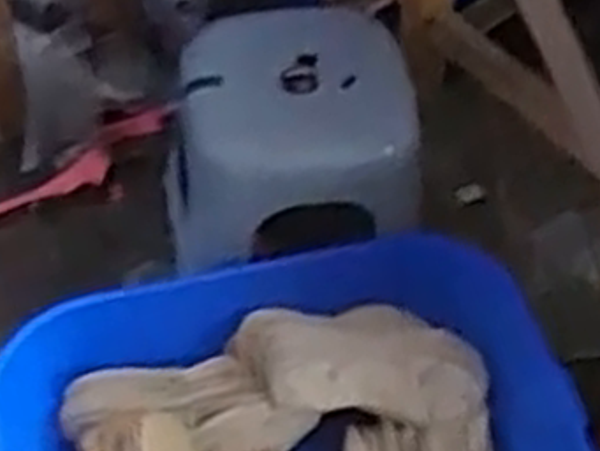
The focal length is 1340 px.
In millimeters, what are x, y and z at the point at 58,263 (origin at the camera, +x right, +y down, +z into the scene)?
(-305, 48, 1737)

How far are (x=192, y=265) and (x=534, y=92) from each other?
525 mm

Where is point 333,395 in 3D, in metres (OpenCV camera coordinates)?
(0.038, 0.187, 1.480)

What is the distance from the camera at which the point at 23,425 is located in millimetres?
1443

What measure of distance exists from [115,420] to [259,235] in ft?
0.862

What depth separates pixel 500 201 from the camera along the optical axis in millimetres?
1757

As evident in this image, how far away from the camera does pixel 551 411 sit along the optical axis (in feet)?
4.967

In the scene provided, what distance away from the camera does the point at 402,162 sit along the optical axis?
1.512m

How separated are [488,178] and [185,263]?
0.448 meters

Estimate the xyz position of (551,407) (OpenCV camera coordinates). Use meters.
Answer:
(0.287, 0.208, 1.513)

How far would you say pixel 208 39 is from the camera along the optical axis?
5.286 feet

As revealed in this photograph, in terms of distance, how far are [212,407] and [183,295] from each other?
0.135 metres

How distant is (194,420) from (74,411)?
13.0cm

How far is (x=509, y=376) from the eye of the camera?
1546 mm

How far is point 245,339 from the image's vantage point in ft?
5.035

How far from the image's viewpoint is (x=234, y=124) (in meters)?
1.549

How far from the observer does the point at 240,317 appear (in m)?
1.547

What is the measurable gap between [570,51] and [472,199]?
239 millimetres
